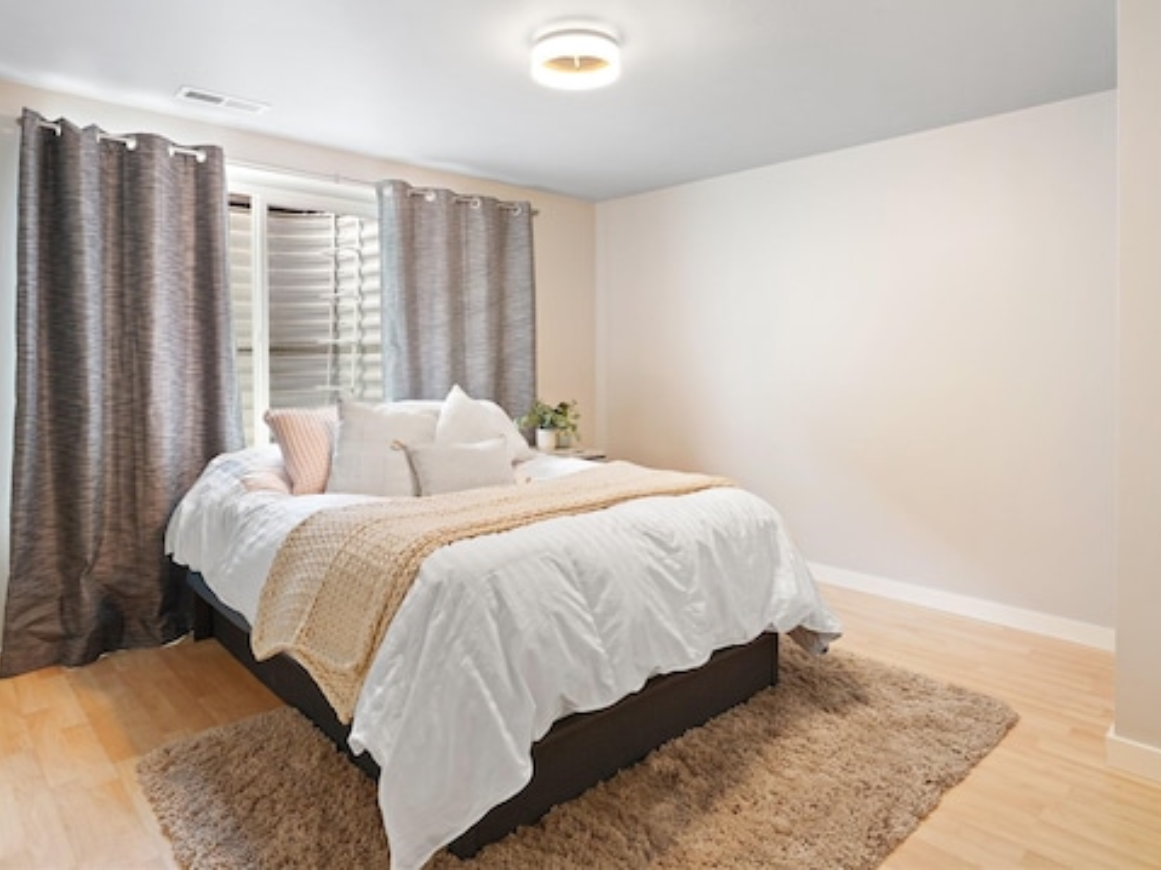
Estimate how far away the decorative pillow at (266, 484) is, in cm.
306.9
